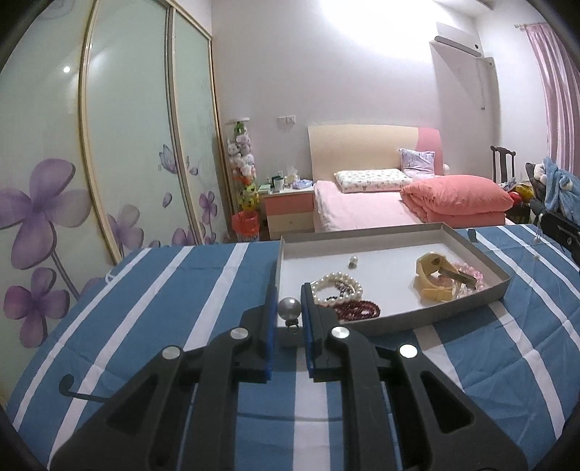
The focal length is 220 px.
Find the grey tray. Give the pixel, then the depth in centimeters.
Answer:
(468, 308), 19.5 centimeters

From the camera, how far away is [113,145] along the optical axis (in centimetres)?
70.2

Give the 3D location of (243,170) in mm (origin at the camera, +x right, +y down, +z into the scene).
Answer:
(-420, -601, 1943)

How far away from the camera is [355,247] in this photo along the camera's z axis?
0.371m

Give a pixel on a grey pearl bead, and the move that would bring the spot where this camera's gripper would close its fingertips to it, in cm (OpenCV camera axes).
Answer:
(289,309), offset (0.0, 0.3, -1.9)

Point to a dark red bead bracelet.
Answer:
(359, 310)

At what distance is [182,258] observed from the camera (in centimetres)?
41.5

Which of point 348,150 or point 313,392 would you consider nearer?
point 313,392

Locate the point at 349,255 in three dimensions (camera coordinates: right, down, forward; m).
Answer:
(0.100, 0.031, 0.362)

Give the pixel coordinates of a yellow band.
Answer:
(433, 279)

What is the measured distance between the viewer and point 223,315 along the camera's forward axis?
10.32 inches

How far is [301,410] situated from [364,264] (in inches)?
9.48

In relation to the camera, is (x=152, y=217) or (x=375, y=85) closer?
(x=152, y=217)

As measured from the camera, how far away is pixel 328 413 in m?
0.138

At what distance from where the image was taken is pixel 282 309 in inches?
4.42

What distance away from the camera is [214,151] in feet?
6.187

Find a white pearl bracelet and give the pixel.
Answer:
(337, 290)

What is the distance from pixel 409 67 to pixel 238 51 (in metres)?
1.787

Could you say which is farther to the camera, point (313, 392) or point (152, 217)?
point (152, 217)

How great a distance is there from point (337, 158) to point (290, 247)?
6.078 ft

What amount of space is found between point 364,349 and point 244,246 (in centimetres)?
38.4

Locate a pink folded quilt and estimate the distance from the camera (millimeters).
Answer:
[457,198], 953 millimeters

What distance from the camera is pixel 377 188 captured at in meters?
1.678
